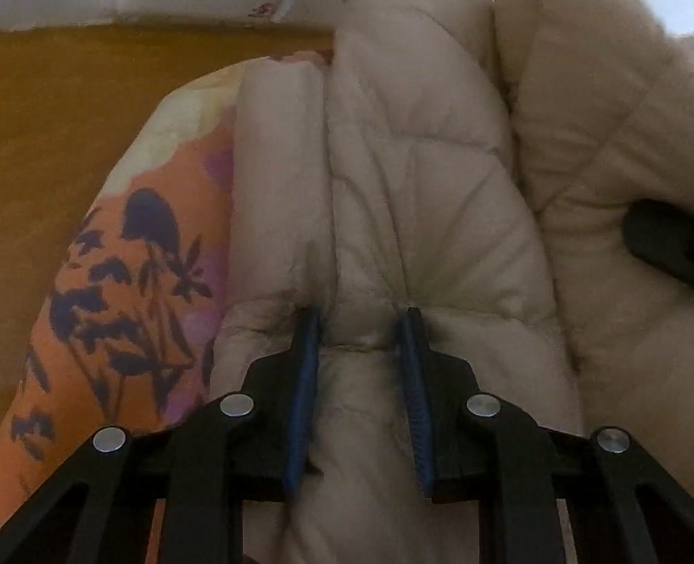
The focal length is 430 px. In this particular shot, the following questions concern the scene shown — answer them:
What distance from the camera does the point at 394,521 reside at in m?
0.086

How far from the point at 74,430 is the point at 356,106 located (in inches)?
4.95

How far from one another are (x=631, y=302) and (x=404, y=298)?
72 millimetres

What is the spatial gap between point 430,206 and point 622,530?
0.333 feet

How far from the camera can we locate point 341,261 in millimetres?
117

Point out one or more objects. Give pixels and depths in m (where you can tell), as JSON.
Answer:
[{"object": "beige quilted puffer jacket", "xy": [422, 184], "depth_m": 0.127}, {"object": "orange floral cloth", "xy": [123, 268]}]

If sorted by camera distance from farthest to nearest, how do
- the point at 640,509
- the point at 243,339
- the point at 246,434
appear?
the point at 243,339
the point at 246,434
the point at 640,509

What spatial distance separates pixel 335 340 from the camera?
0.381 feet

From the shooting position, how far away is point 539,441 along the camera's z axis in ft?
0.221

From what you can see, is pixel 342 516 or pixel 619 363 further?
pixel 619 363

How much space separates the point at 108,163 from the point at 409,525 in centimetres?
13.2

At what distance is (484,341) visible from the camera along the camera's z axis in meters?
0.115

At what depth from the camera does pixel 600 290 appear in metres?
0.121

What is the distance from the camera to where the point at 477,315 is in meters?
0.120

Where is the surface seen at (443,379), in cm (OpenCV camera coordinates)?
(2.1, 2.1, 8.9)

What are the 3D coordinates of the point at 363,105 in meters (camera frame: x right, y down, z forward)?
(0.005, -0.056, 0.129)

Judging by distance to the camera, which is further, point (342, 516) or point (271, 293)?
point (271, 293)

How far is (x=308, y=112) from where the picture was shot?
0.415 feet
